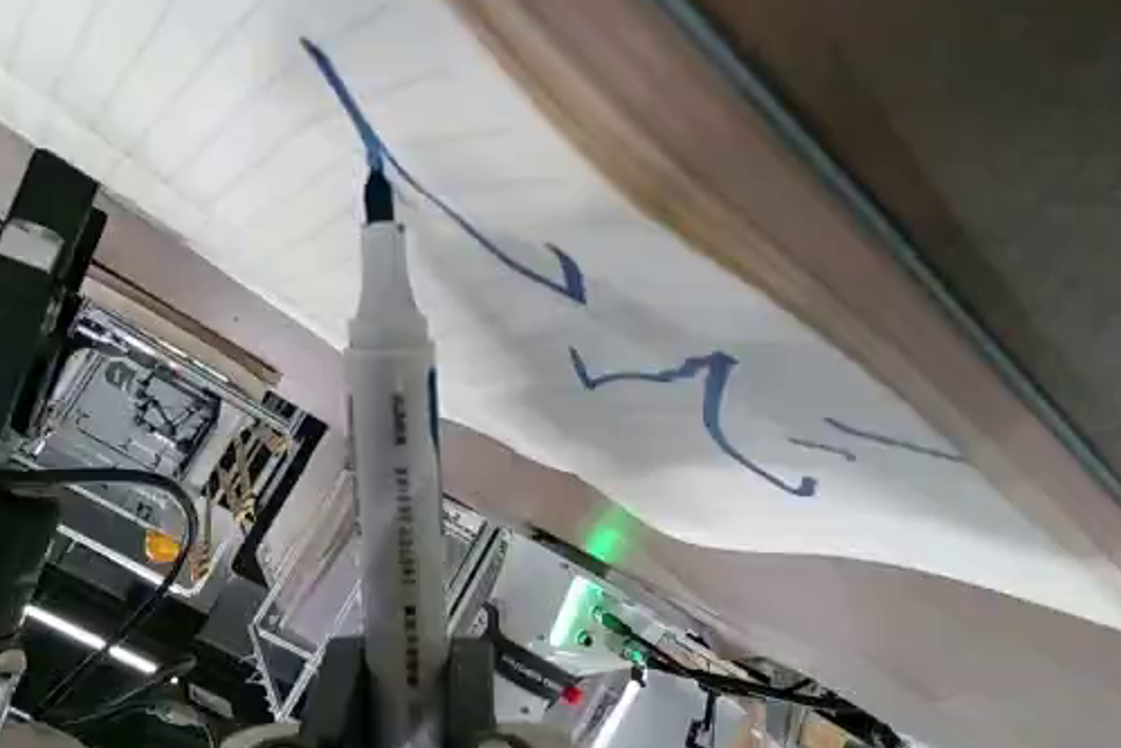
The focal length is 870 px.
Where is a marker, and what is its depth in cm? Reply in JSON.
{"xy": [387, 353], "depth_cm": 12.9}
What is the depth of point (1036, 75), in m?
0.061
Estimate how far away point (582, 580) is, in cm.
89.0
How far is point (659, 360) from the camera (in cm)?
13.6
